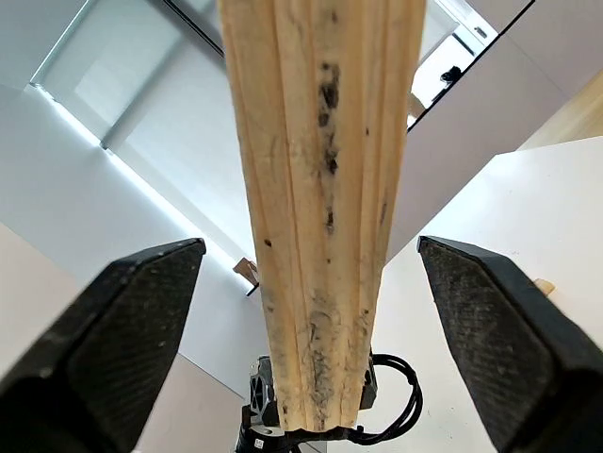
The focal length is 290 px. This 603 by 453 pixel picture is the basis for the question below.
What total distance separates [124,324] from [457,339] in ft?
0.271

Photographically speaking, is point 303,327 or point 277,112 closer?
point 277,112

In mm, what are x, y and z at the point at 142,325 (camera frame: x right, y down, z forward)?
(-38, 20, 66)

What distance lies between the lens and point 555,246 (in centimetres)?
38.1

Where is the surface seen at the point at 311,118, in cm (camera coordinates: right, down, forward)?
(0.1, -2.6, 6.3)

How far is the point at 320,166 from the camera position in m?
0.067

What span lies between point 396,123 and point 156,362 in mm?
82

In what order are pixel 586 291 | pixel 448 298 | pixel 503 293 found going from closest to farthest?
1. pixel 503 293
2. pixel 448 298
3. pixel 586 291

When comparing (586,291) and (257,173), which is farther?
(586,291)

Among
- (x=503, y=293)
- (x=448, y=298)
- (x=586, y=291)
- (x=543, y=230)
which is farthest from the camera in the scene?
(x=543, y=230)

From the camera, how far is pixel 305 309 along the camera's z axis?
8.9 centimetres

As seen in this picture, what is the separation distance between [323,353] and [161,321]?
0.054 m

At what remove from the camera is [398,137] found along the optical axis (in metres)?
0.065

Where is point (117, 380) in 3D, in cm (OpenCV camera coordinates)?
(-4.0, 3.0, 6.0)

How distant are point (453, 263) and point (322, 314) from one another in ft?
0.136

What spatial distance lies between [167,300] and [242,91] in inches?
2.16

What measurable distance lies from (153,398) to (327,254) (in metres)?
0.059

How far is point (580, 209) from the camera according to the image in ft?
1.281

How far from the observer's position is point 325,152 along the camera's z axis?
0.066 meters

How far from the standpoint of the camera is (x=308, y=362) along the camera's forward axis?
10.2 cm

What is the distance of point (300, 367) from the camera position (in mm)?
104

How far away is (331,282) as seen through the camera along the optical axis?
84 millimetres

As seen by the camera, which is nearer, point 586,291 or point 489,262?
point 489,262
